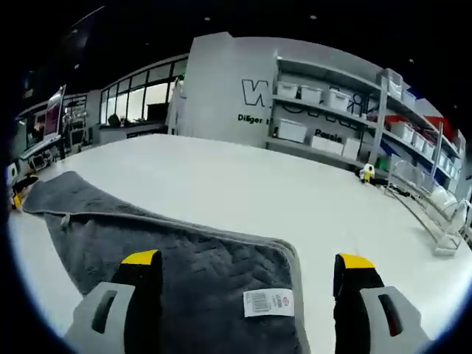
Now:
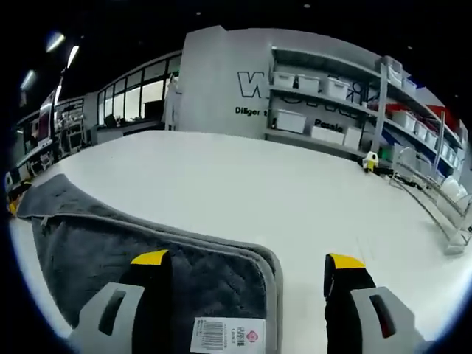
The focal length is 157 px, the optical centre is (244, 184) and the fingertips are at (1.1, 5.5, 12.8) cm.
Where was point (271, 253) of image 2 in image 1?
[290, 244]
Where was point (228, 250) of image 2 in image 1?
[260, 242]
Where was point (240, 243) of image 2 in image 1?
[265, 237]
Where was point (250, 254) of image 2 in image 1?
[276, 245]
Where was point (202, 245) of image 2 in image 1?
[239, 239]
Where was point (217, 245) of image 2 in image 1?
[251, 239]
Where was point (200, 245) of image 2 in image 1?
[238, 239]
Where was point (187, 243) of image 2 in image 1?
[226, 238]
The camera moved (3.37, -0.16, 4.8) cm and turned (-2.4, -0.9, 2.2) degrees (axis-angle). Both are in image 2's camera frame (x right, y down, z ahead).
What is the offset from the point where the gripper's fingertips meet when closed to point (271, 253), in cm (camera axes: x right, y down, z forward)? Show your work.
Match in image 1: (290, 244)
Lens distortion: too large to triangulate
Estimated depth ~ 13.8 cm
Right of the camera ~ 2.6 cm
Down from the camera ~ 6.6 cm
Offset = (right, down, depth) - fingertips = (2.6, 6.6, 13.8) - (1.1, 5.5, 12.8) = (1.5, 1.1, 1.0) cm
If I closed now, would that point be between the fingertips? maybe
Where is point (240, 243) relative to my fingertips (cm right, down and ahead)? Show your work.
Match in image 1: (265, 237)
Lens distortion: small
With the camera's turn undone = (265, 237) rotated by (2.4, 0.9, -2.2) degrees = (269, 229)
Parallax in x = 269 - 240 = 29 px
Pixels from centre = 269 - 244 = 25 px
Depth = (focal length * move right - pixels from centre * move ahead) / parallax = (157 * 3.37 - 25 * 4.8) / 29 = (529.09 - 120) / 29 = 409.09 / 29 = 14.1 cm
Right of the camera ~ -0.5 cm
Down from the camera ~ 5.6 cm
Offset = (right, down, depth) - fingertips = (-0.5, 5.6, 14.1) - (1.1, 5.5, 12.8) = (-1.6, 0.1, 1.3) cm
If I closed now, would that point be between the fingertips? maybe
